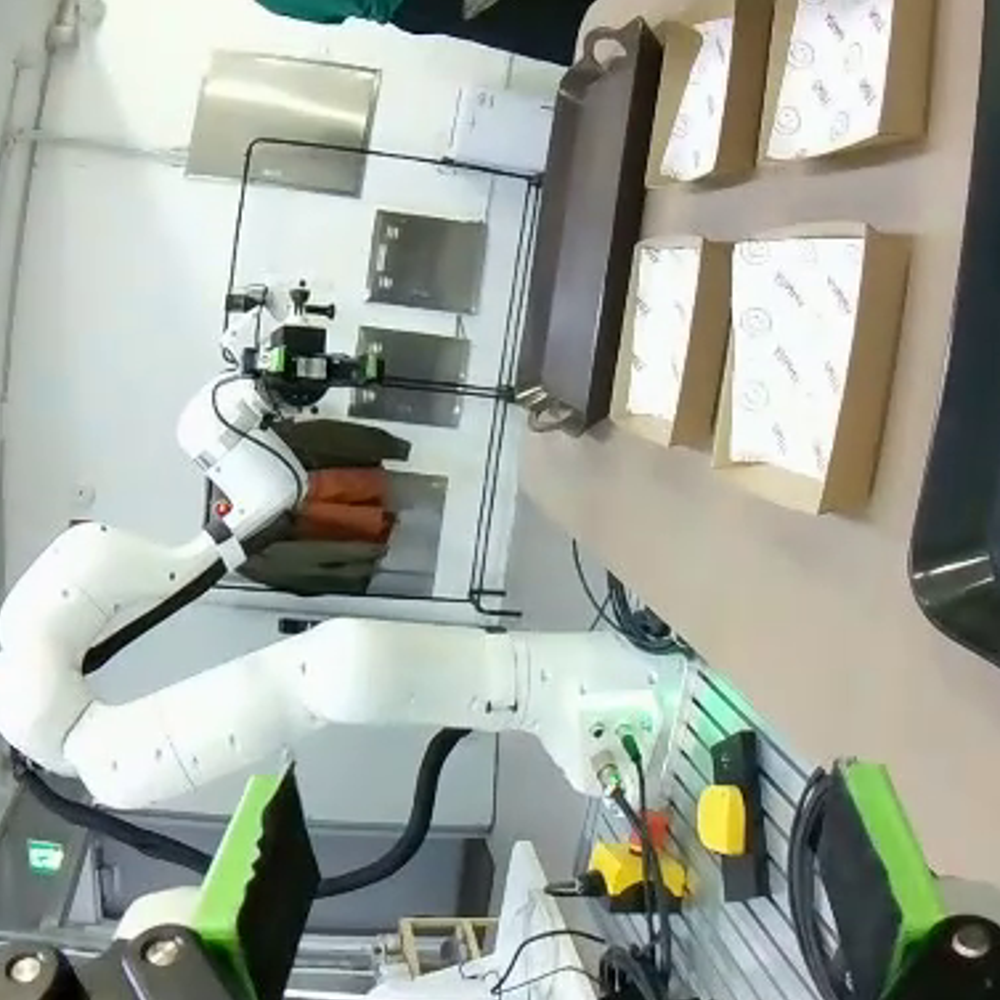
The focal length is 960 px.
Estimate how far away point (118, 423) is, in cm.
418.6
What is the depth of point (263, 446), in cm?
105.6
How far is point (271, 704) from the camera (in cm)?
91.2
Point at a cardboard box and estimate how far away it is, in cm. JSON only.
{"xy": [709, 112], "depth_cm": 63.8}
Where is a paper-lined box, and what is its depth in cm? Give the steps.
Position in the image: (680, 274)
Edges: (660, 441), (689, 236)
Size in the image = sqrt((689 - 660)**2 + (441 - 236)**2) = 207 px
Real size ~ 14.7 cm
Distance = focal length * real size / size in the image = 960 * 14.7 / 207 = 68.2 cm
